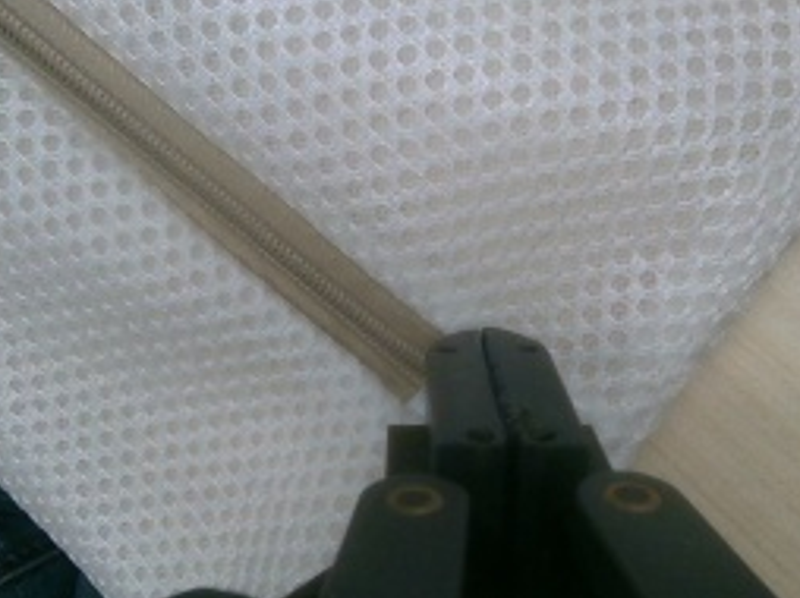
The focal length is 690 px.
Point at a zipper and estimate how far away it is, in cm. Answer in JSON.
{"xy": [209, 187], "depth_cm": 11.6}
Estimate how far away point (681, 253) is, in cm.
10.6
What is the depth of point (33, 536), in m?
0.225
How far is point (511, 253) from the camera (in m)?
0.111
